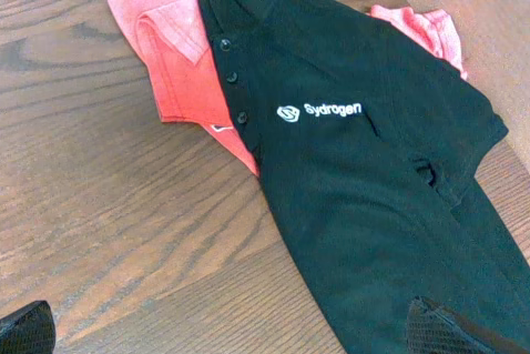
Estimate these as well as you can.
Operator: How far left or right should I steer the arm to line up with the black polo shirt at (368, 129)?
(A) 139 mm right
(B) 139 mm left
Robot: (A)
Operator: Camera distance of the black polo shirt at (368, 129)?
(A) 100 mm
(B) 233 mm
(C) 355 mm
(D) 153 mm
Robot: (C)
